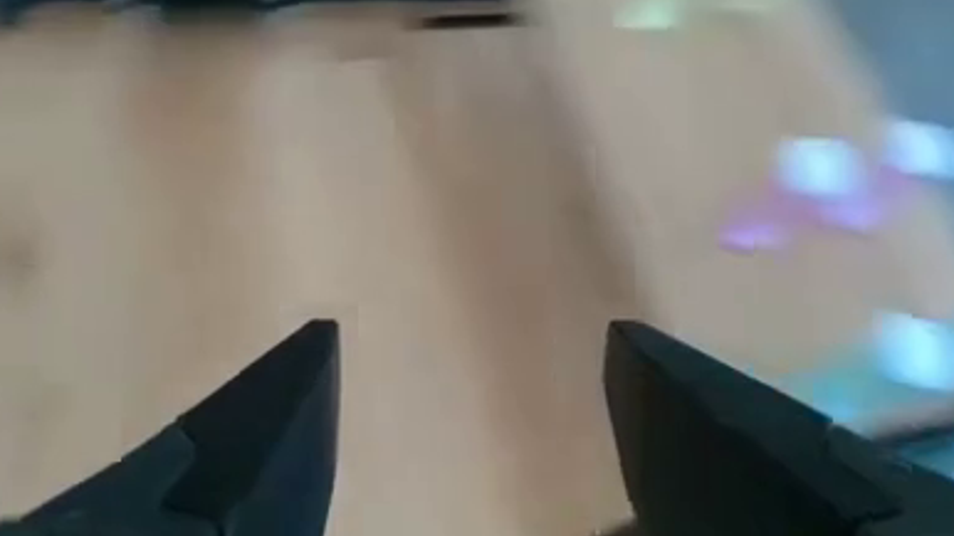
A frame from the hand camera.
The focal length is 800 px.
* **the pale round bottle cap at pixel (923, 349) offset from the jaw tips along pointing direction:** 0.17 m
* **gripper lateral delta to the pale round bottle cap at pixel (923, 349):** 0.19 m to the right
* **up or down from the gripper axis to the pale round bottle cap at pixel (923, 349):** down
